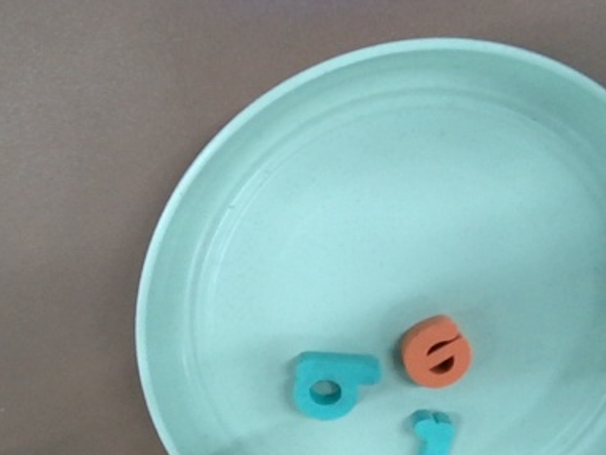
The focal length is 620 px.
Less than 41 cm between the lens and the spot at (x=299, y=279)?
yes

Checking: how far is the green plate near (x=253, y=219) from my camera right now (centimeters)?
about 21.4 cm

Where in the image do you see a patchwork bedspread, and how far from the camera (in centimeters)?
no patchwork bedspread in view

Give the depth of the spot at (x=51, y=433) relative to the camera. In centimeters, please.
about 23.8 cm

